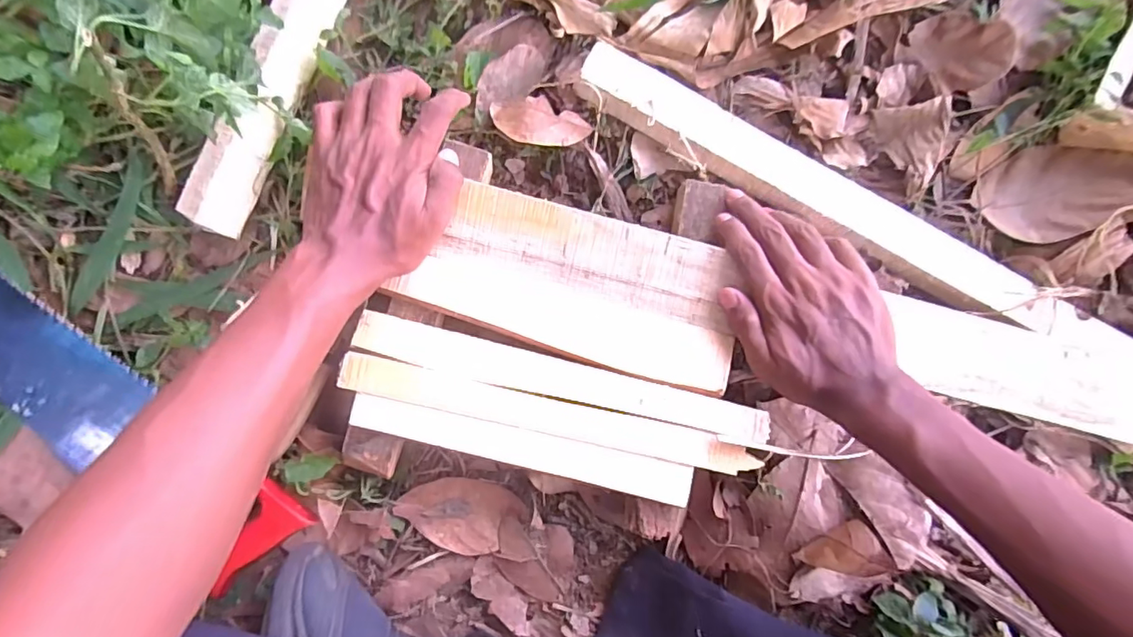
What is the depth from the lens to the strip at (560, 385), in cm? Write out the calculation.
Edge pixels: (355, 329), (767, 432)
True span across the view ≈ 30.6 cm
Apparent span = √((767 - 355)² + (432 - 329)²) = 425 px
Focal length ≈ 540 px
Depth = focal length × true span / apparent span = 540 × 30.6 / 425 = 38.9 cm
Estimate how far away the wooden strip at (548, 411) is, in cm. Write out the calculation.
Edge pixels: (341, 369), (759, 461)
True span across the view ≈ 30.8 cm
Apparent span = √((759 - 341)² + (461 - 369)²) = 428 px
Depth = focal length × true span / apparent span = 540 × 30.8 / 428 = 38.9 cm
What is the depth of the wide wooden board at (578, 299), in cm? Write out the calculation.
Edge pixels: (381, 285), (727, 380)
True span across the view ≈ 26.2 cm
Apparent span = √((727 - 381)² + (380 - 285)²) = 359 px
Depth = focal length × true span / apparent span = 540 × 26.2 / 359 = 39.4 cm
